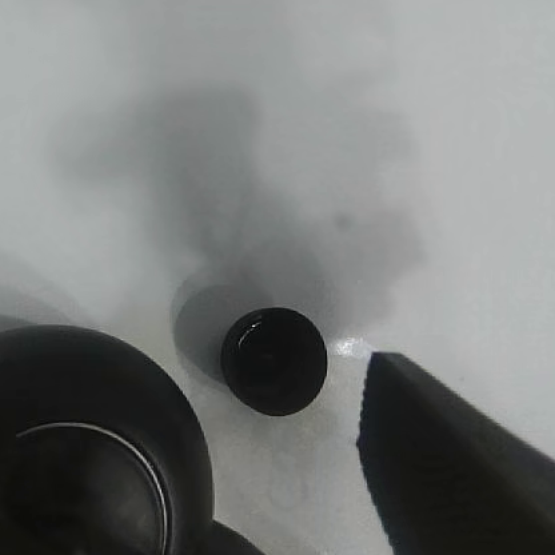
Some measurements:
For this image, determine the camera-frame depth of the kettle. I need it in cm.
~24.2 cm
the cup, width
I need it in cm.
~5.8 cm
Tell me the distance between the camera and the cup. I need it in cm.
~34.9 cm
